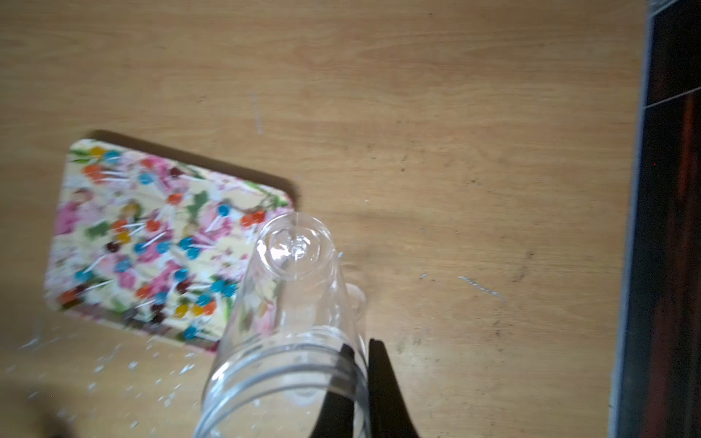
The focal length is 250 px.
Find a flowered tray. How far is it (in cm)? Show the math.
Location: (159, 222)
Edge pixels: (141, 330), (184, 163)
Span in pixels = √((184 − 141)² + (330 − 163)²) = 172 px
True span ≈ 21.6 cm
Depth = focal length × true span / span in pixels = 250 × 21.6 / 172 = 31.4 cm
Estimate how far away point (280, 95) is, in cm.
31.4
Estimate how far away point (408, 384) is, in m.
0.32
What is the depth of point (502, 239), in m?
0.31
